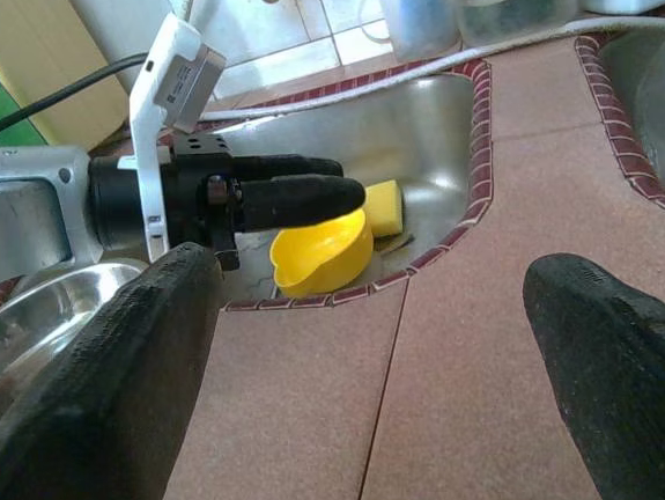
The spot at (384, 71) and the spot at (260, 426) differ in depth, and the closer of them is the spot at (260, 426).
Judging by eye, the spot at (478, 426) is 15.5 centimetres from the camera.
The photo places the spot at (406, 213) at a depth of 53.9 centimetres.
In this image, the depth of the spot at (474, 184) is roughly 27.2 centimetres.
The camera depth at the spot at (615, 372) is 6.9 centimetres.
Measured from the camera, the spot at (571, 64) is 34.7 centimetres away.
